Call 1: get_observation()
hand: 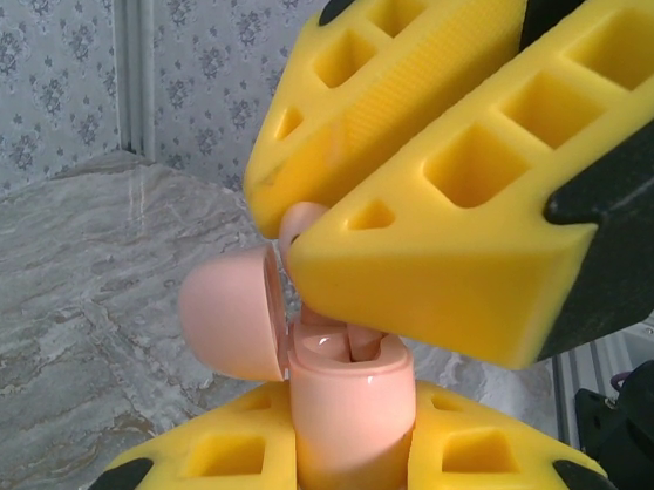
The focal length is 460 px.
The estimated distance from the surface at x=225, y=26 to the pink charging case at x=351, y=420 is 718 mm.
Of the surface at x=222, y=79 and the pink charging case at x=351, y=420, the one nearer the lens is the pink charging case at x=351, y=420.
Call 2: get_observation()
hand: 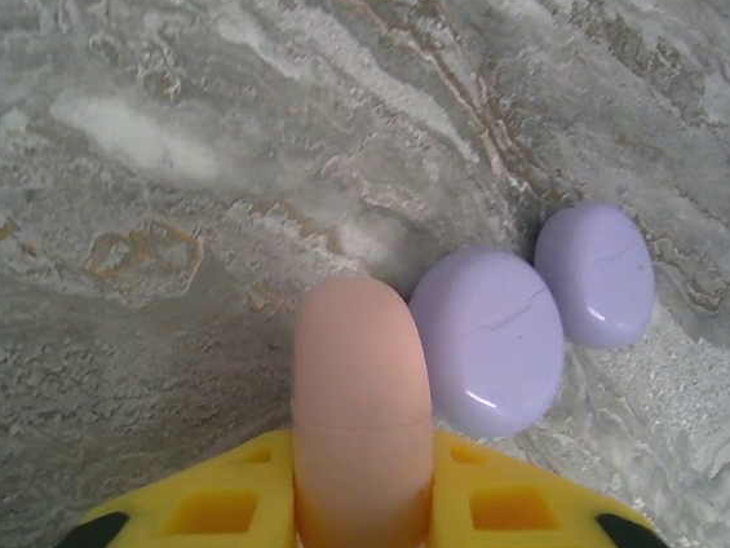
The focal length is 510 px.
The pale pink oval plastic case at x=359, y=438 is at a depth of 66 mm.
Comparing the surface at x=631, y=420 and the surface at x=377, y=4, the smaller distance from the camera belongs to the surface at x=377, y=4.
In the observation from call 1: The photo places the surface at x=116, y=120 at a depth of 772 mm.
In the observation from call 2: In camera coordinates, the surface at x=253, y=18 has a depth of 126 mm.
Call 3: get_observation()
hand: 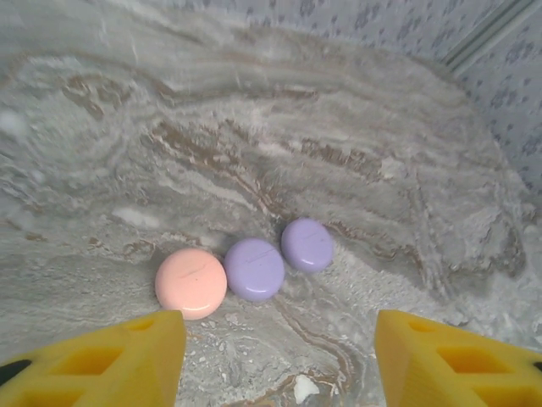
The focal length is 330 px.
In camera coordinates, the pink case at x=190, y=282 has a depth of 226 mm.
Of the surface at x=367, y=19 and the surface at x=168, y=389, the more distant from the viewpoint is the surface at x=367, y=19.
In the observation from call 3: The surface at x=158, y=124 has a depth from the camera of 295 mm.
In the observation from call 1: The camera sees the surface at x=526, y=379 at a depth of 504 mm.
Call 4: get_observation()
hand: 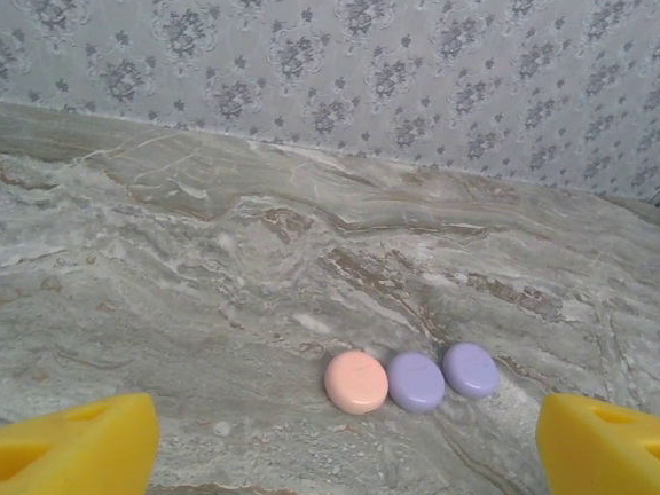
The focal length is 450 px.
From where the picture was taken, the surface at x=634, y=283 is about 580 mm away.
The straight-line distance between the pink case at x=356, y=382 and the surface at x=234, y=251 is 164 mm.
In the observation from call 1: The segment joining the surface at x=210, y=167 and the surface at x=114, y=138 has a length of 165 mm.
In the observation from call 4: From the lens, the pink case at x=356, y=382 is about 336 mm away.
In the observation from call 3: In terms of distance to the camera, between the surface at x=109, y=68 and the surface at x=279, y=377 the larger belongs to the surface at x=109, y=68.
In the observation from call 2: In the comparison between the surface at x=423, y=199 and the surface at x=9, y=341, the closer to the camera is the surface at x=9, y=341.
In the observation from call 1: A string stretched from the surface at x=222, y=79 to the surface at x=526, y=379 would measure 600 mm.
